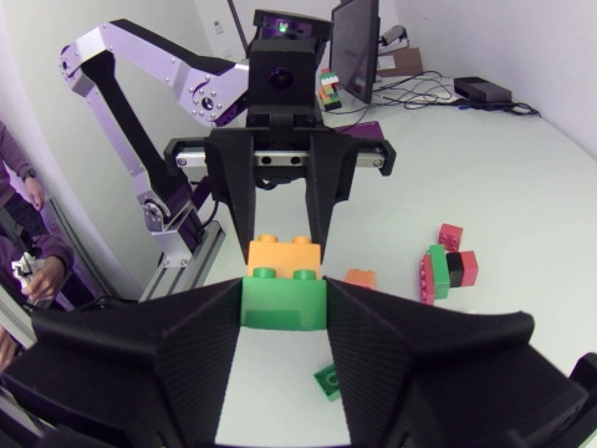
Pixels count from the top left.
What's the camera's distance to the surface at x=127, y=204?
Around 1.299 meters.
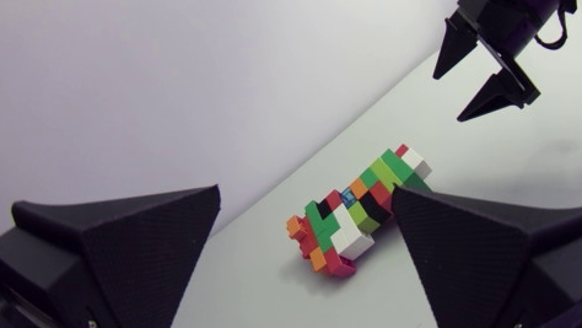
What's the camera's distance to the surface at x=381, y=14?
Around 0.763 meters.
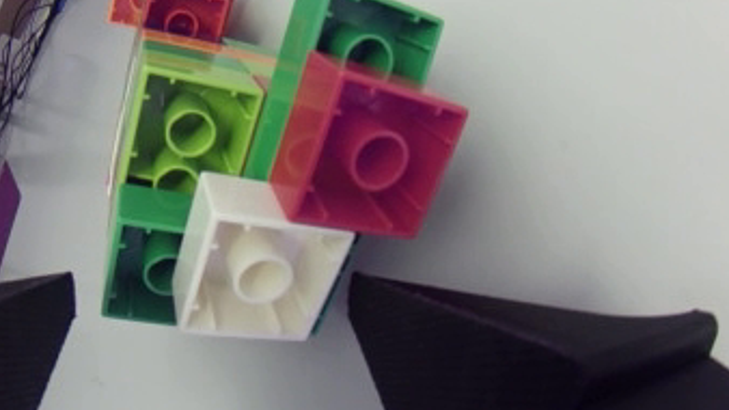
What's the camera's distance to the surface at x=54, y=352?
Around 0.089 meters.
